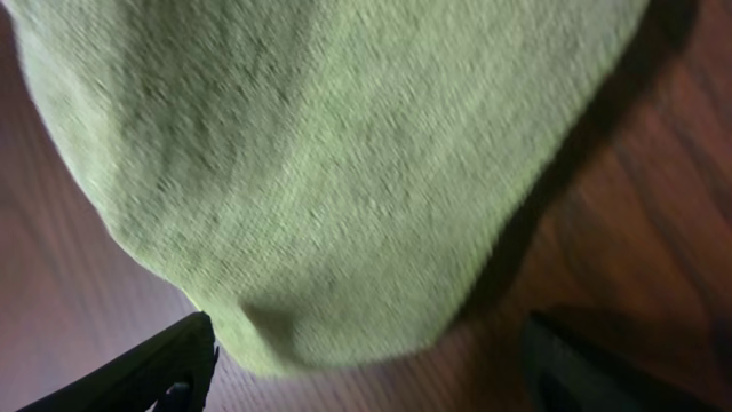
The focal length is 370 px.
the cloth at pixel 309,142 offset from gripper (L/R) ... left 0.5 in
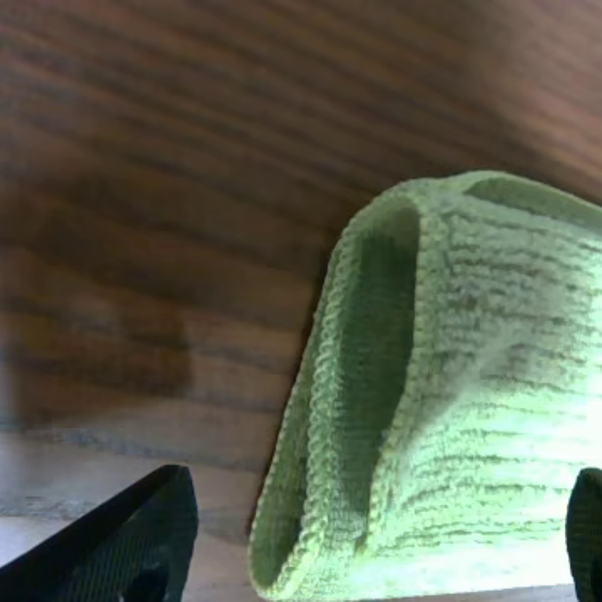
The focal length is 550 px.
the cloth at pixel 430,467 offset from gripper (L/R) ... right 0.5 in
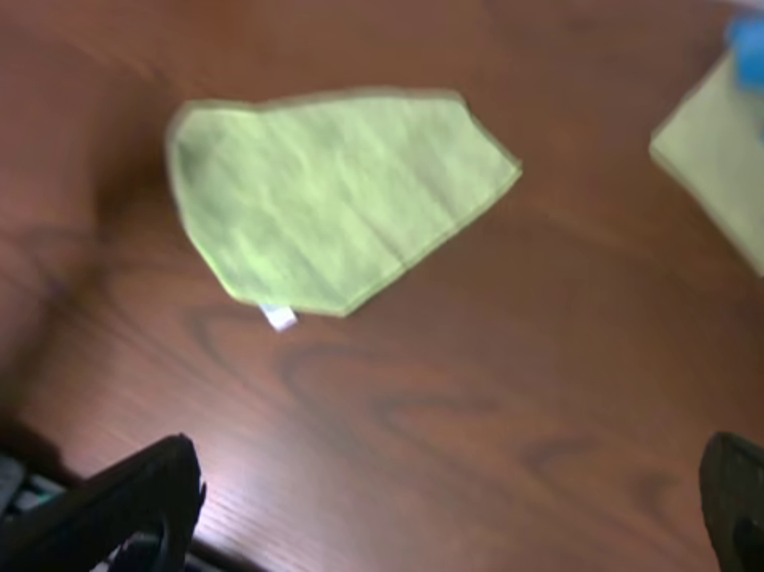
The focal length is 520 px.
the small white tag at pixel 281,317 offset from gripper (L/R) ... left 6.0 in
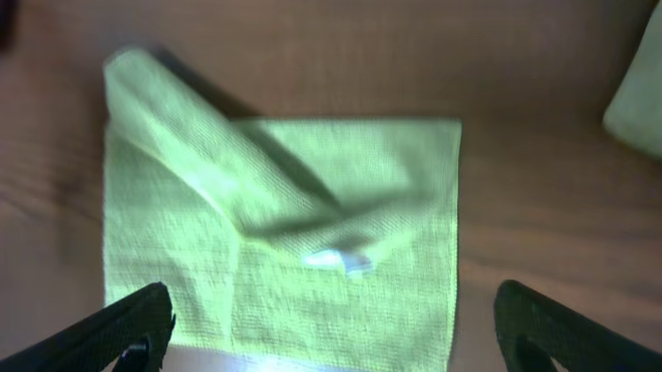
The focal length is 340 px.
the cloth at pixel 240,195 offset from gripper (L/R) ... left 2.5 in
